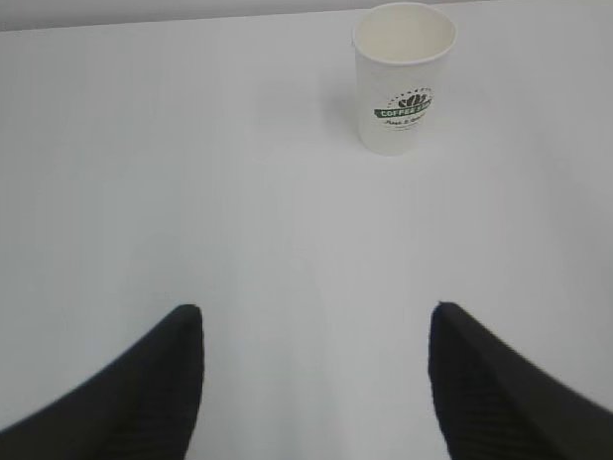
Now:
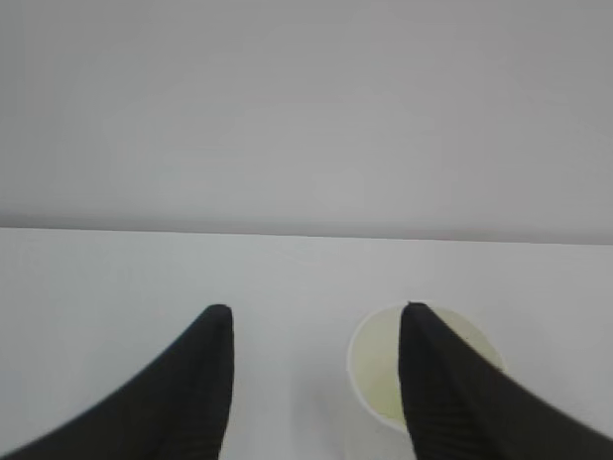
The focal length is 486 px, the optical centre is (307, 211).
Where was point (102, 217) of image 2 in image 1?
[160, 12]
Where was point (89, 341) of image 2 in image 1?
[177, 87]
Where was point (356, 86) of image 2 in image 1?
out of view
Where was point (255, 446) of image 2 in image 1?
[301, 132]
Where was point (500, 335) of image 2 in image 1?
[476, 59]
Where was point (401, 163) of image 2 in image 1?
out of view
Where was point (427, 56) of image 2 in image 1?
out of view
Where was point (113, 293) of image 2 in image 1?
[184, 59]
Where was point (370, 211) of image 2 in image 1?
out of view
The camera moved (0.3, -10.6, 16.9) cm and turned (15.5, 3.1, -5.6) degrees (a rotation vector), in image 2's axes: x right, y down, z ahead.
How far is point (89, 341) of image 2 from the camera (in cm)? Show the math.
In image 1: (177, 87)
Lens distortion: small
Corrected for the turn = (177, 87) rotated by (-15.5, -3.1, 5.6) degrees = (160, 207)
Disparity in y = 207 - 341 = -134 px
Pixels from centre = 207 - 211 = -4 px
Depth = (focal length * move down - pixels from centre * move ahead) / disparity = (486 * (-10.6) - (-4) * 16.9) / (-134) = (-5151.6 - (-67.6)) / (-134) = -5084 / (-134) = 37.9 cm
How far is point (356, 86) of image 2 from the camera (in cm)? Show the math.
In image 1: out of view, so can't triangulate
Estimated depth: about 41.7 cm
